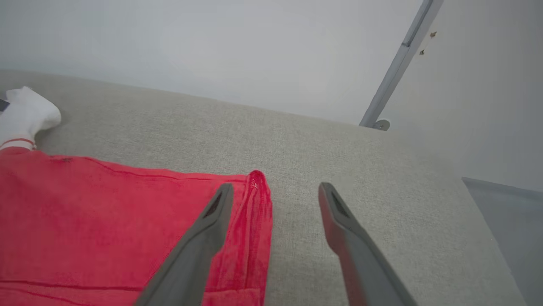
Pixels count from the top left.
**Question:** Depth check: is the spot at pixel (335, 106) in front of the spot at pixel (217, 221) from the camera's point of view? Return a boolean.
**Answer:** false

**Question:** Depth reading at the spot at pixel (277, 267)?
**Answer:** That's 7 inches.

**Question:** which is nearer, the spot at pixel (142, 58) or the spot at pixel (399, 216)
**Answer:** The spot at pixel (399, 216) is closer.

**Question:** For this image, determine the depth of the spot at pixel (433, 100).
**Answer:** It's roughly 19 inches from the lens.

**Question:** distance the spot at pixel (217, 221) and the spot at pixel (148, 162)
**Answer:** It comes to 8 inches.

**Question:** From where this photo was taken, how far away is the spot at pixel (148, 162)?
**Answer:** I'd say 9 inches.

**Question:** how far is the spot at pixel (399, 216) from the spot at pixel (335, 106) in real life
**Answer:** Approximately 12 inches.

